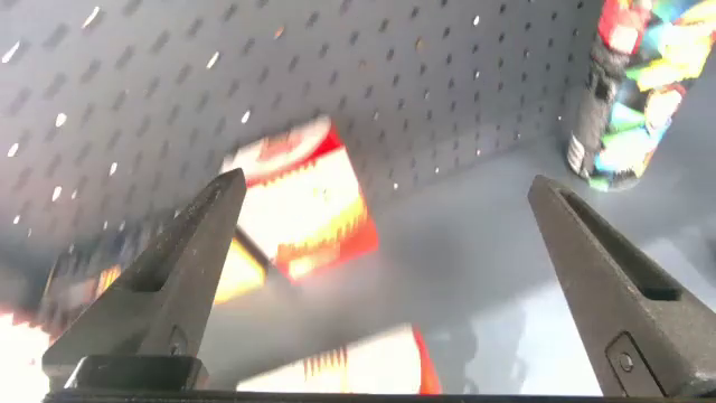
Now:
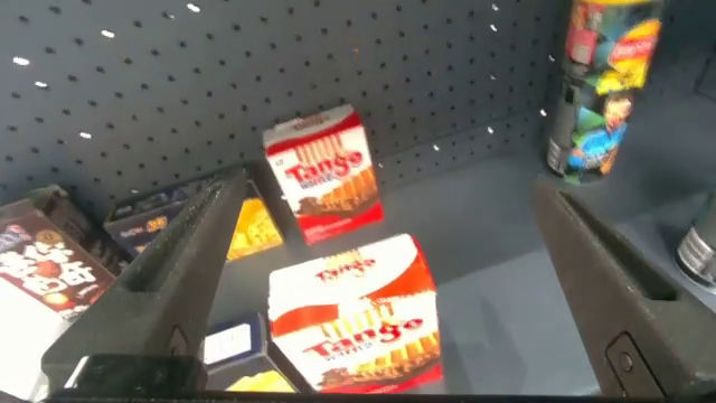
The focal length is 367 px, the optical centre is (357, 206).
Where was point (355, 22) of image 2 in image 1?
[323, 15]
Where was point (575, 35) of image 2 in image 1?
[616, 15]
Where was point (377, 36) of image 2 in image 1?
[359, 29]
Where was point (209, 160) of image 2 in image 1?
[162, 196]
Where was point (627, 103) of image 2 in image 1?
[675, 96]
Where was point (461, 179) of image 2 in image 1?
[466, 186]
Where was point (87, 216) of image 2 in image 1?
[26, 277]
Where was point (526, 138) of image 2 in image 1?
[540, 130]
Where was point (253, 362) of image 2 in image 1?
out of view
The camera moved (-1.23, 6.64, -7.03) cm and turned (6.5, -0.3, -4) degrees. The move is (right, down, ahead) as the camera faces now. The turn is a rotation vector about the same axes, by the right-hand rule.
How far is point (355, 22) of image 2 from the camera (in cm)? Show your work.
In image 1: (323, 15)
Lens distortion: small
Corrected for the turn = (323, 15) rotated by (-6.5, 0.3, 4) degrees = (338, 63)
Disparity in y = 63 - 22 = 41 px
Pixels from centre = 63 - 206 = -143 px
Depth = (focal length * move down - pixels from centre * move ahead) / disparity = (367 * 6.64 - (-143) * (-7.03)) / 41 = (2436.88 - 1005.29) / 41 = 1431.59 / 41 = 34.9 cm
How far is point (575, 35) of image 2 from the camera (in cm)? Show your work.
In image 1: (616, 15)
Lens distortion: small
Corrected for the turn = (616, 15) rotated by (-6.5, 0.3, 4) degrees = (617, 82)
Disparity in y = 82 - 35 = 47 px
Pixels from centre = 82 - 206 = -124 px
Depth = (focal length * move down - pixels from centre * move ahead) / disparity = (367 * 6.64 - (-124) * (-7.03)) / 47 = (2436.88 - 871.72) / 47 = 1565.16 / 47 = 33.3 cm
